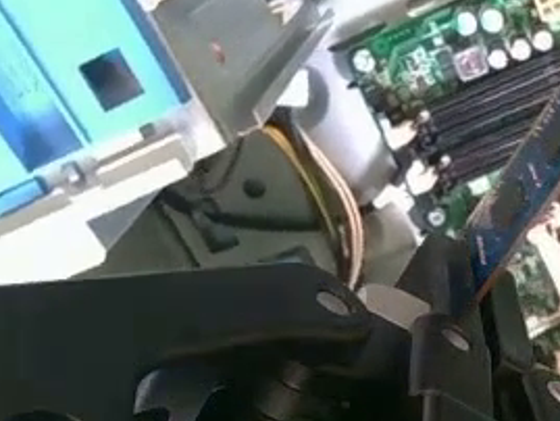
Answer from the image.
(1) Which one is closer to the lens, pixel column 400, row 242 or pixel column 55, row 111, in this image?
Solution: pixel column 55, row 111
(2) Tell me the distance between the camera and pixel column 103, row 386. Use m. Leave out the unit.
Solution: 0.080
(3) what is distance of pixel column 325, row 234 to the camera
Use m. Leave out the unit.
Solution: 0.363
(4) Is pixel column 140, row 55 farther from the camera than pixel column 277, row 394, or is it the other way around?
Solution: pixel column 140, row 55
